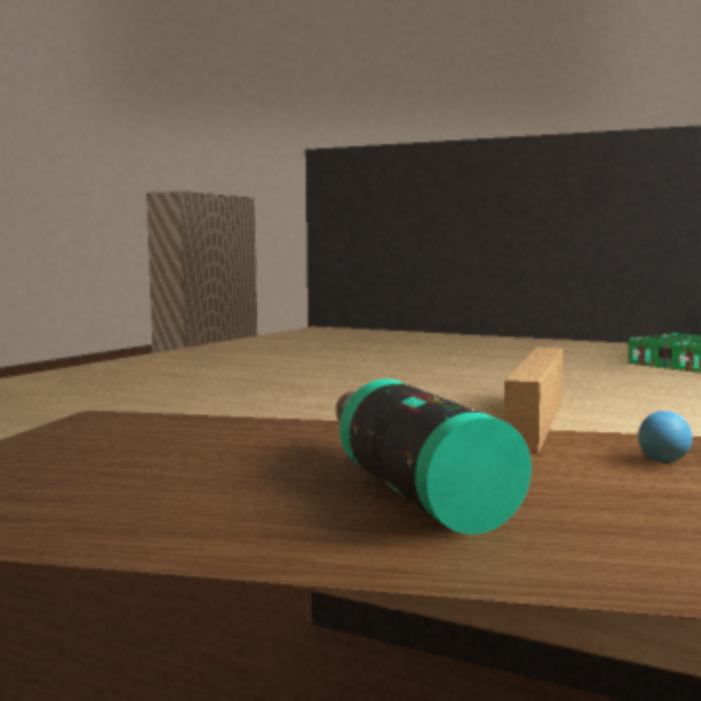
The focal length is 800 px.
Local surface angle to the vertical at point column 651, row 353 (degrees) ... 0
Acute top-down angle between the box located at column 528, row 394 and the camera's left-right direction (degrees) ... 70
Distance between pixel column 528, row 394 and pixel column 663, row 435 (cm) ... 10.5
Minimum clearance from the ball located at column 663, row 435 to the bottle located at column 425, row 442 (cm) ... 15.1
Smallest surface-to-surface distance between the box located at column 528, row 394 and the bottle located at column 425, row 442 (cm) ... 7.6
